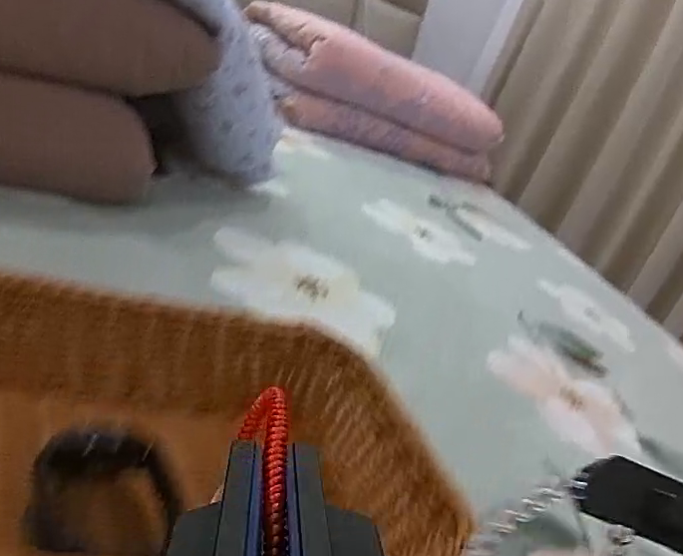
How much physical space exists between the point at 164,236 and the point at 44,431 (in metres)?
0.30

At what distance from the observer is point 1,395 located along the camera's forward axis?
0.29 metres

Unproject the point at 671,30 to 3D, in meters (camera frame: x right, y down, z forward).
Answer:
(1.063, -0.782, 1.644)

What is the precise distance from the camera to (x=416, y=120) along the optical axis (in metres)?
1.39

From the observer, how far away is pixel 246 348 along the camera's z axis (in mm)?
364

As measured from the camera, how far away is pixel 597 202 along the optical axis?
188.7 centimetres

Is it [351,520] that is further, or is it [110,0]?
[110,0]

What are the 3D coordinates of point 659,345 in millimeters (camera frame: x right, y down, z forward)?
(603, 122, 1048)

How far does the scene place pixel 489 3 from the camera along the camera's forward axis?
2226 millimetres

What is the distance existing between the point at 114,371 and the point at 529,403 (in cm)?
41.5

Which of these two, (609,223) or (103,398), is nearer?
(103,398)

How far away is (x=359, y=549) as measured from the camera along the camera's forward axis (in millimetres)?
90

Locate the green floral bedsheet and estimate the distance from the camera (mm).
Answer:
(393,254), 794 mm

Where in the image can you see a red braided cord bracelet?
(270, 428)

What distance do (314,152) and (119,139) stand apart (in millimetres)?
597

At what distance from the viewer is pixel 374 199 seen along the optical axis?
1009 millimetres

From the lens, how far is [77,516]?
21.5 centimetres

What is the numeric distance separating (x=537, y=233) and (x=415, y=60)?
109.4 cm

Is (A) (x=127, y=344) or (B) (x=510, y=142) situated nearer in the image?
(A) (x=127, y=344)
